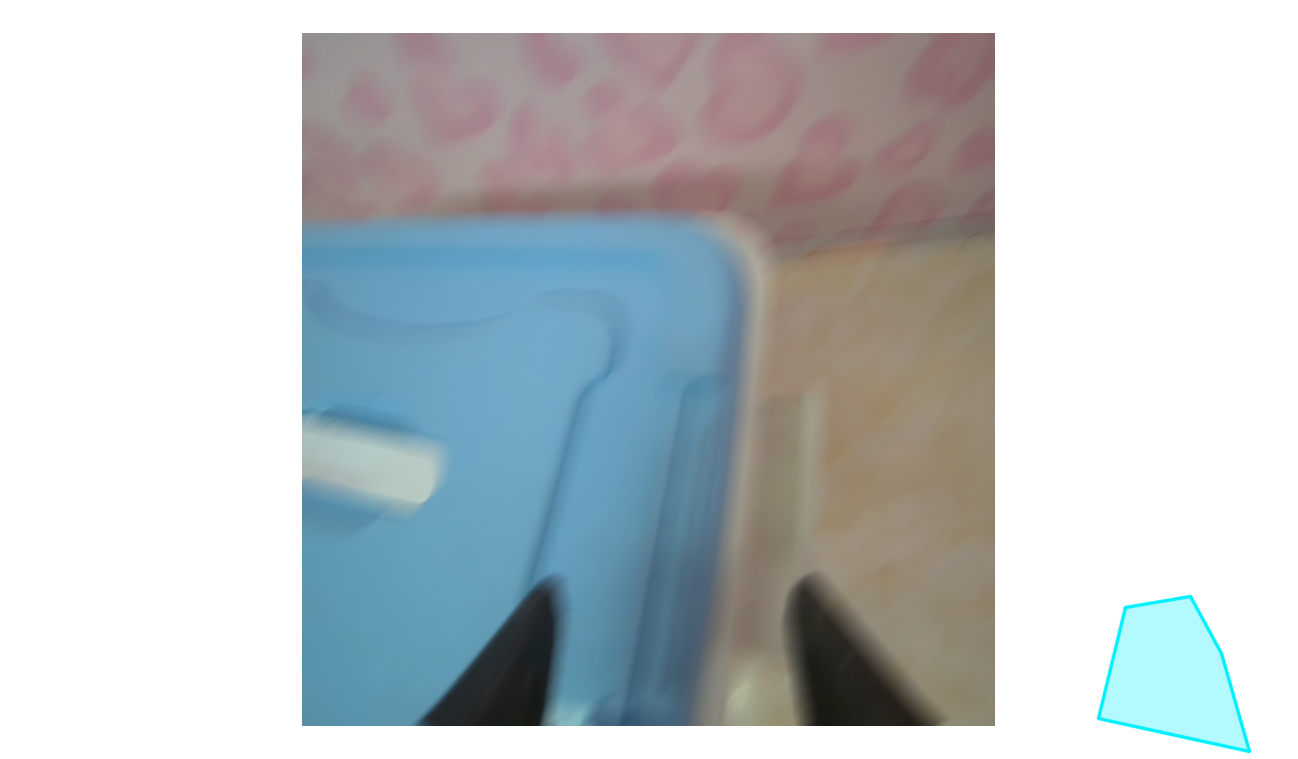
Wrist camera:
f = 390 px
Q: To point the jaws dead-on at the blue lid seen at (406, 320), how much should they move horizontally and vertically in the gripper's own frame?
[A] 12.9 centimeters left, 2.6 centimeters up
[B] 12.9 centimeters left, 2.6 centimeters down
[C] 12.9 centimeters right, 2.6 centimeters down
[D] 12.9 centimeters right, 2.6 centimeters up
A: A
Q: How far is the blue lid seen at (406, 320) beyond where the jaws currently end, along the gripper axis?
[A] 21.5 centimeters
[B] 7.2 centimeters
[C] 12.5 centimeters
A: C
